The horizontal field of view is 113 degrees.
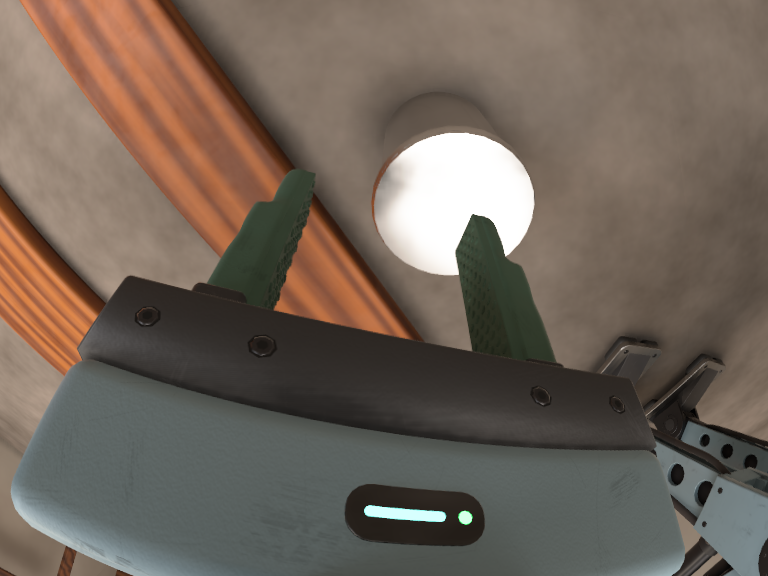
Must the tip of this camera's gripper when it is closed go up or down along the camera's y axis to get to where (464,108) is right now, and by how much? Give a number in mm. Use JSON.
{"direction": "up", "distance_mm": 108}

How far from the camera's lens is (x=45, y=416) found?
0.038 meters

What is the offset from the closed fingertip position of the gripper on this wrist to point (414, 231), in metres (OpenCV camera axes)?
(0.018, -0.008, 0.103)

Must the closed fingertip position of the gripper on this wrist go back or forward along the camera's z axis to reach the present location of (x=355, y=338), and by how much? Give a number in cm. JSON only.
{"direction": "back", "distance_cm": 8.4}

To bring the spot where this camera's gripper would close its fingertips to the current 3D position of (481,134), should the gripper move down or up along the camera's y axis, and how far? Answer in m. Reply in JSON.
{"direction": "up", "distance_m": 0.060}

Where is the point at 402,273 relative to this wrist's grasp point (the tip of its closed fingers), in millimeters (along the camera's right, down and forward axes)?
(19, 13, 296)

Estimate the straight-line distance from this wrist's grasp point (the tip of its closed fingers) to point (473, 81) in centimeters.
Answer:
23.1

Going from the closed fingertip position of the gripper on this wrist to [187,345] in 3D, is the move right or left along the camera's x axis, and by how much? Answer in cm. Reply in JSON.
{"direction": "left", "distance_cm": 3.3}

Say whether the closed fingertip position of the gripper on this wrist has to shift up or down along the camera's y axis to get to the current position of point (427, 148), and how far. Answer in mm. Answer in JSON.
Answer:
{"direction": "up", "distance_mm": 52}

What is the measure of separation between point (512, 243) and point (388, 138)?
0.408ft

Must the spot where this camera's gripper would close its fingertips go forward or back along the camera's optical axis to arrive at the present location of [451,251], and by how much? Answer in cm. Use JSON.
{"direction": "forward", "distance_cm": 11.2}

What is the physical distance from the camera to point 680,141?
31.3 centimetres

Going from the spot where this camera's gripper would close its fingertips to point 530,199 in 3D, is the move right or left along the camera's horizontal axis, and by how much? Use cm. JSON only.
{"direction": "right", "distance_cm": 9.2}

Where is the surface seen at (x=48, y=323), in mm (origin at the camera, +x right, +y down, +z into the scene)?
(-579, 61, 494)

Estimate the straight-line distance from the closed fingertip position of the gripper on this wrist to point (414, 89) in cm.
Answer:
22.0

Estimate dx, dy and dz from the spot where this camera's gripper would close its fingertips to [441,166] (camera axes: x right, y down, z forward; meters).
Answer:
(0.032, -0.043, 0.072)

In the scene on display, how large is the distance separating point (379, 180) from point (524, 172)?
9.0 cm

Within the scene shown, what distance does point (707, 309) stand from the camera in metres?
0.466

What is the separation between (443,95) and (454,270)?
0.503 feet

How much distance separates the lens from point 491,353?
0.104 meters
